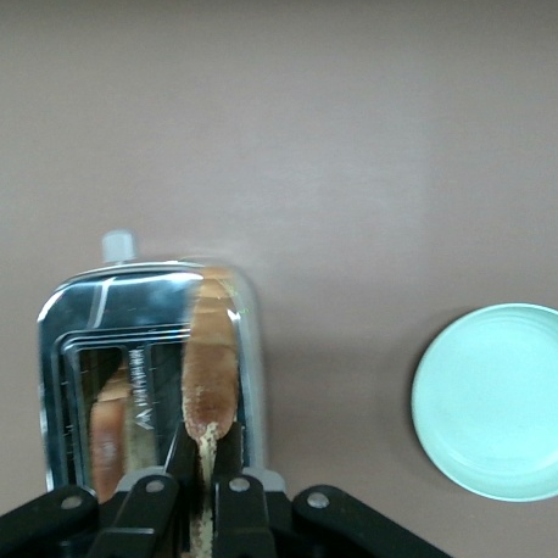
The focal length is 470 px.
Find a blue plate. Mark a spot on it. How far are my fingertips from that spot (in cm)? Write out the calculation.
Where the fingertips would meet: pixel (208, 449), depth ≈ 16.4 cm
Blue plate: pixel (517, 388), depth ≈ 48.2 cm
Ahead = object depth - fingertip depth = 48.2 - 16.4 = 31.8 cm
Right of the fingertips ≈ 29.8 cm
Down from the fingertips ≈ 5.8 cm
Distance = √(ahead² + right² + down²) = √(31.8² + 29.8² + 5.8²) = 44.0 cm
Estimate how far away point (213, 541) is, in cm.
9.0
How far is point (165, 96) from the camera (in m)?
0.507
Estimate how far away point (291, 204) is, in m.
0.500
